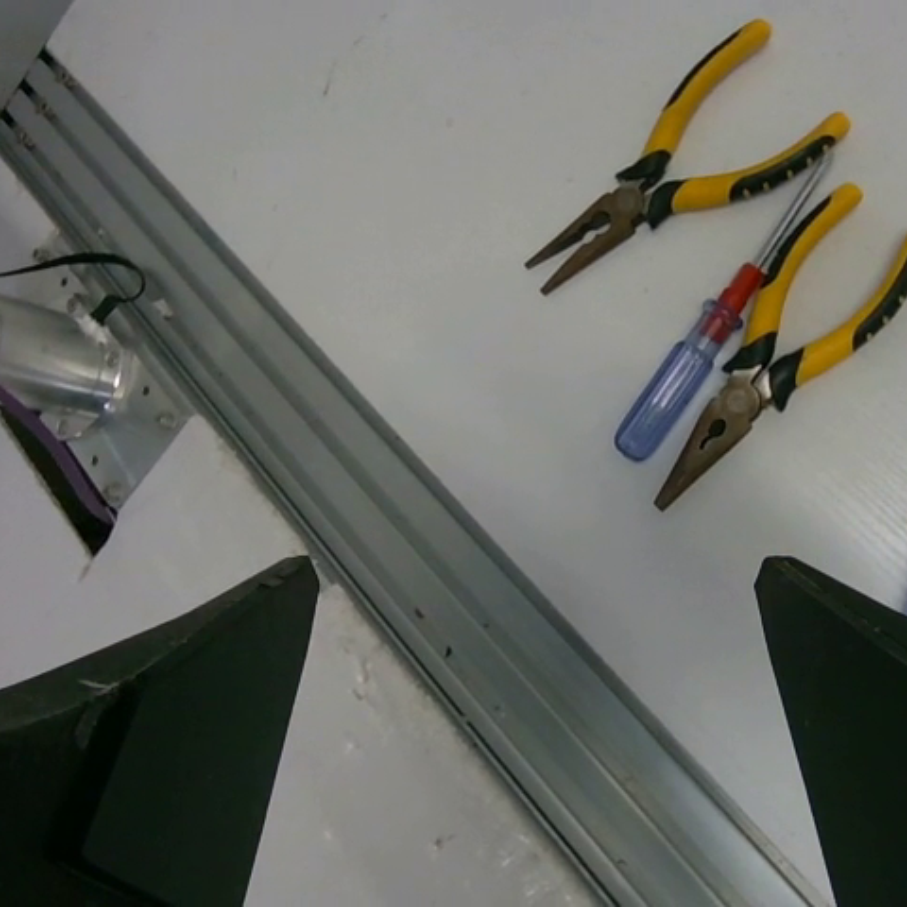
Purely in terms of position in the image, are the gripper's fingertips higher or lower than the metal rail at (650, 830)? In the image, the gripper's fingertips appear higher than the metal rail at (650, 830).
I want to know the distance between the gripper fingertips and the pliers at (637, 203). The pliers at (637, 203) is 0.261 m away.
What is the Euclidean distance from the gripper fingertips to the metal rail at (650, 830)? Close to 0.241 m.
